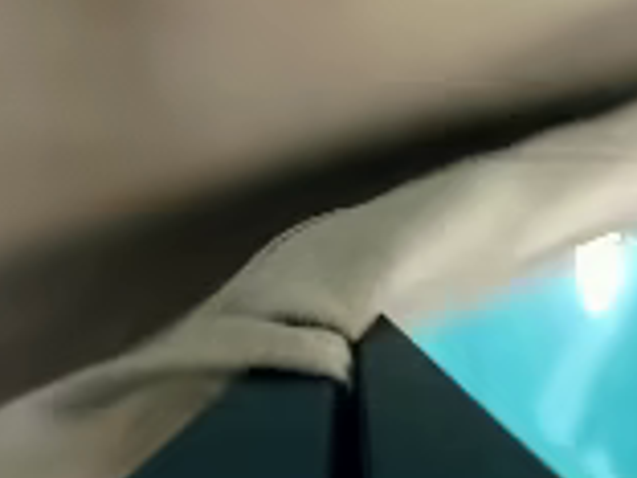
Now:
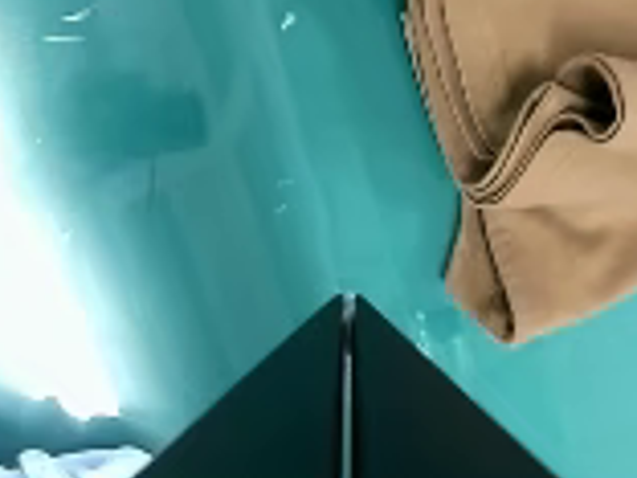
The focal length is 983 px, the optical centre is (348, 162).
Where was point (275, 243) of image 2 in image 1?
out of view
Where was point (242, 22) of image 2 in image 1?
out of view
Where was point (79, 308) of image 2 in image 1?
out of view
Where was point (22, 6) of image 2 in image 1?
out of view
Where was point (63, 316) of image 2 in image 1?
out of view
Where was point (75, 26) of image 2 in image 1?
out of view
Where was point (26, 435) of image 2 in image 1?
out of view
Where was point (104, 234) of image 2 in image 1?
out of view
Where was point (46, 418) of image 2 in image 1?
out of view
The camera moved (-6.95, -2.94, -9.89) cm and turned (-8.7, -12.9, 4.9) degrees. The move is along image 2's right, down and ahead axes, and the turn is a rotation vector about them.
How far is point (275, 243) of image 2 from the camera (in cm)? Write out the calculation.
Same point in image 1: out of view, so can't triangulate
Estimated depth ≈ 39.0 cm
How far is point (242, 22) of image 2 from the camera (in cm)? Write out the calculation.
Same point in image 1: out of view, so can't triangulate
Estimated depth ≈ 37.1 cm
